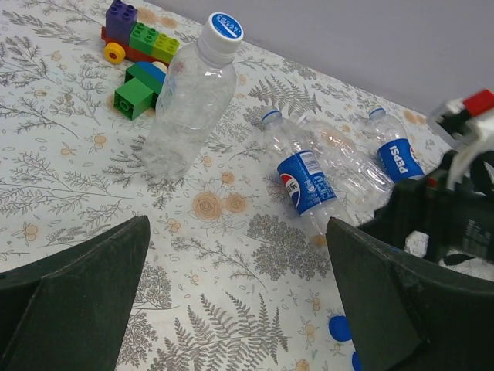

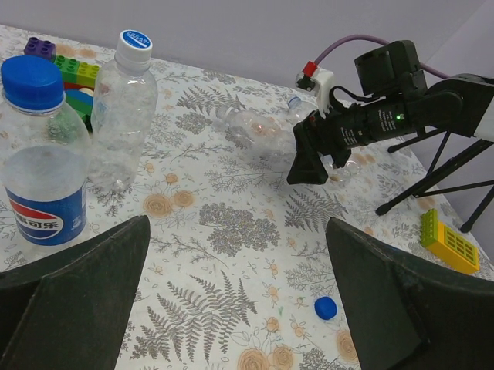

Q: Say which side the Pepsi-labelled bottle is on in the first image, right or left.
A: right
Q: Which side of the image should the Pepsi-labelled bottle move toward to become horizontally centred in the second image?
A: right
